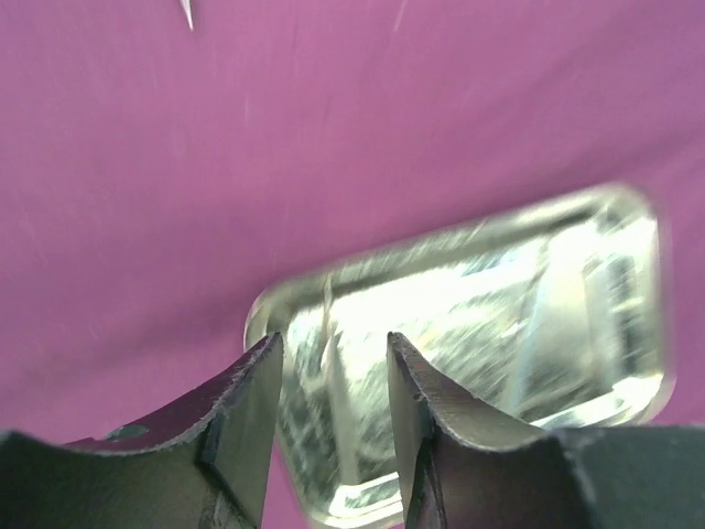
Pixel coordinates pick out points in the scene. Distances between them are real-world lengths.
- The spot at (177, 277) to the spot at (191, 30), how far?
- 118 mm.
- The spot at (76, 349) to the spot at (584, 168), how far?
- 297 mm.
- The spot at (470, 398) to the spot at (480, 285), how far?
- 171 mm.
